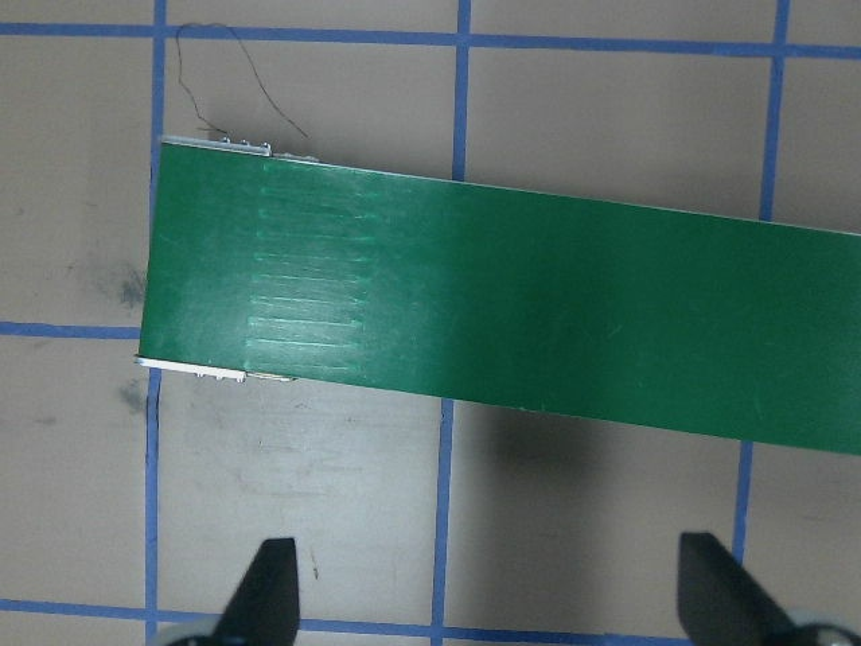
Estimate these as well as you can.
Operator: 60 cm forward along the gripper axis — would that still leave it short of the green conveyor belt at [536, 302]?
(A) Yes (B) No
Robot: (B) No
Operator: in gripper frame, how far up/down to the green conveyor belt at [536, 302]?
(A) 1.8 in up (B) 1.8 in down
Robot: (A) 1.8 in up
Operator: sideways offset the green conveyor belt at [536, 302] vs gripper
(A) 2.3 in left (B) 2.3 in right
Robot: (B) 2.3 in right
